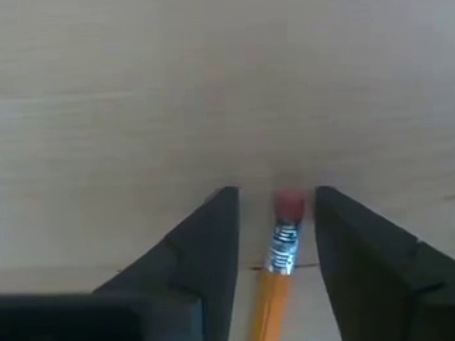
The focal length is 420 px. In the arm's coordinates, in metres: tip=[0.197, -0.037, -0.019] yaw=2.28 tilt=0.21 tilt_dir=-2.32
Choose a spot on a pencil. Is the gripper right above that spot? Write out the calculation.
Pencil: at (277, 275)
Going straight down, the gripper lands at: (285, 203)
Error right in the image ≈ -0.002 m
Error up in the image ≈ -0.016 m
Image right, in the arm's axes = (cos(yaw), sin(yaw)) = (cos(2.28), sin(2.28)) = (-0.651, 0.759)
Image up, in the arm's axes = (-sin(yaw), cos(yaw)) = (-0.759, -0.651)
Move = error right × image right + error up × image up = -0.002 × (-0.651, 0.759) + (-0.016) × (-0.759, -0.651) = (0.013, 0.009) m
Goal = tip + move = (0.197, -0.037) + (0.013, 0.009) = (0.210, -0.028) m
Length of the move = √(0.013² + 0.009²) = 0.016 m
Lined up (within 0.02 m)? 0.016 < 0.02, so yes
